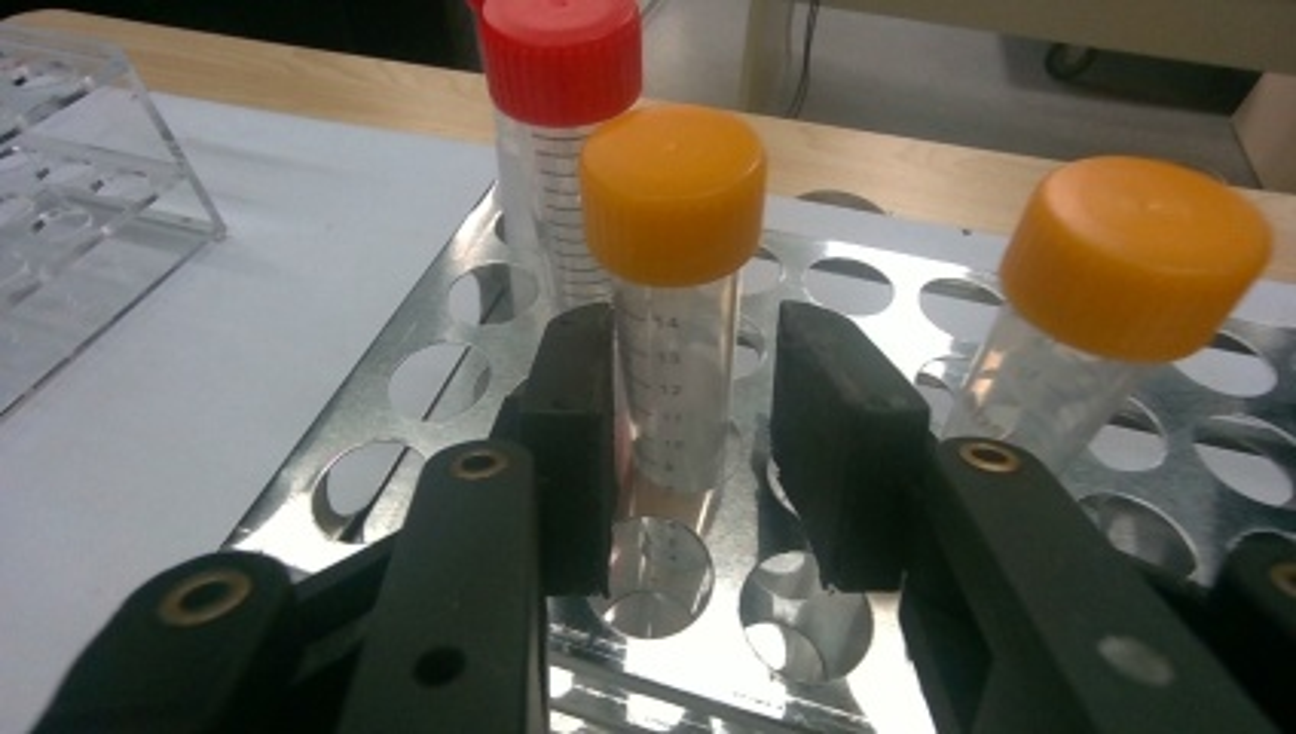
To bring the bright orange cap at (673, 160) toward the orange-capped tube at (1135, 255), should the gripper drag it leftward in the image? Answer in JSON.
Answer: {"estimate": "no"}
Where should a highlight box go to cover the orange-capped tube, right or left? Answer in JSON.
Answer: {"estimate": "right"}
